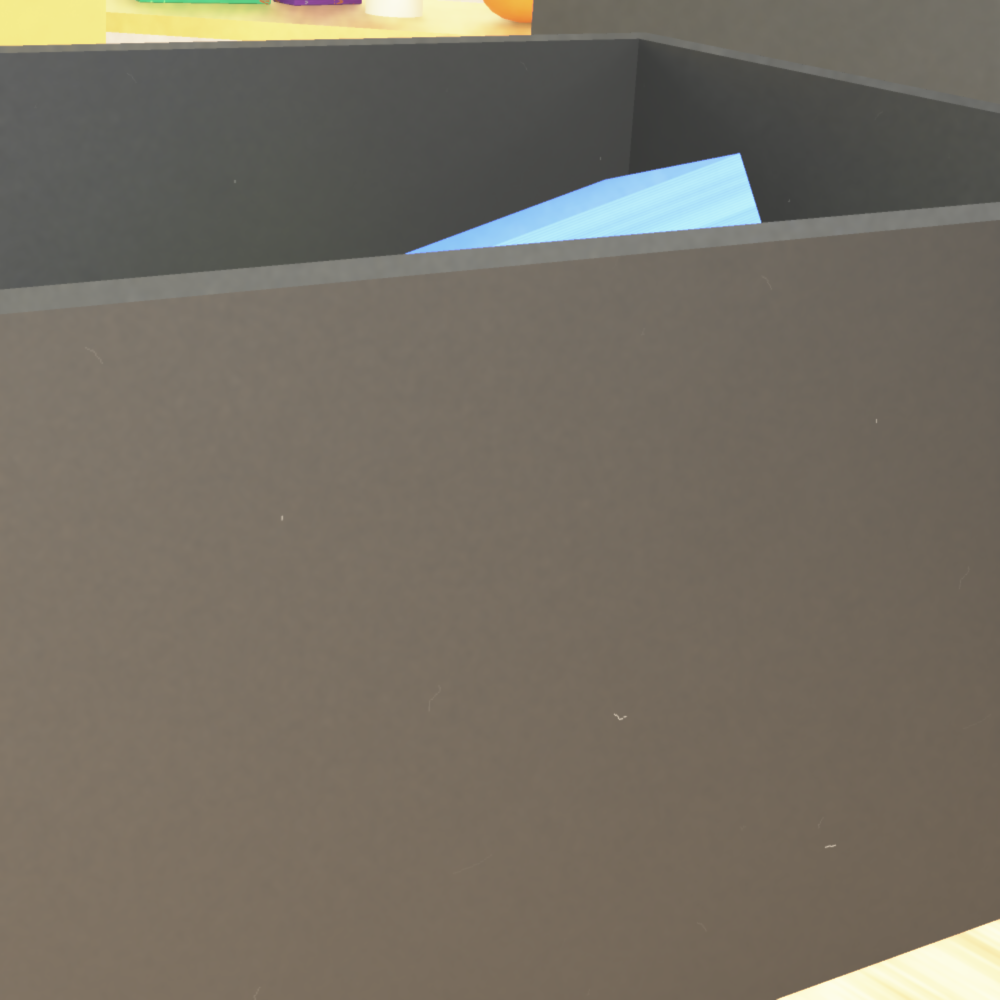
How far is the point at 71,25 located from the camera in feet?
3.20

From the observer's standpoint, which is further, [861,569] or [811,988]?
[811,988]

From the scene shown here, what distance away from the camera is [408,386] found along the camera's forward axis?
25.7 centimetres

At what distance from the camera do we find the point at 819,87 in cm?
45.6

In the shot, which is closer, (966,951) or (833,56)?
(966,951)

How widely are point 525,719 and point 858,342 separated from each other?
0.07 meters

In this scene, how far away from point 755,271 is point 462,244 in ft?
0.24

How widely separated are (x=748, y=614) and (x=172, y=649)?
0.298ft

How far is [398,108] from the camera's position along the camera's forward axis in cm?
47.0

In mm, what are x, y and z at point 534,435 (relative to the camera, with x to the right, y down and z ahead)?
(4, -8, 271)

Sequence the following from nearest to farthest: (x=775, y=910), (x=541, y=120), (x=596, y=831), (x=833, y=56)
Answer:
1. (x=596, y=831)
2. (x=775, y=910)
3. (x=541, y=120)
4. (x=833, y=56)

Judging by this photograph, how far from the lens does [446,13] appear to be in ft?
5.88

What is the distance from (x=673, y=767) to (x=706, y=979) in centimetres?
3.9

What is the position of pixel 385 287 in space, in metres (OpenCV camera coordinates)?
(-0.013, -0.025, 0.251)

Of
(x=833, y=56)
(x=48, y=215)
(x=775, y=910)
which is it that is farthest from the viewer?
(x=833, y=56)

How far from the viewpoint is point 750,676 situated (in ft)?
1.01

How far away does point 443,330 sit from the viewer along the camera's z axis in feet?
0.85

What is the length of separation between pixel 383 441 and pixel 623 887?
0.275 ft

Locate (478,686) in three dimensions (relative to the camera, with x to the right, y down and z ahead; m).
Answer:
(-0.003, 0.024, 0.278)

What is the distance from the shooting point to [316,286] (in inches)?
9.67

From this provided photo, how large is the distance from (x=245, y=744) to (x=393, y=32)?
145.1cm

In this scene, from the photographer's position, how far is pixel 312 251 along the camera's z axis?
468mm
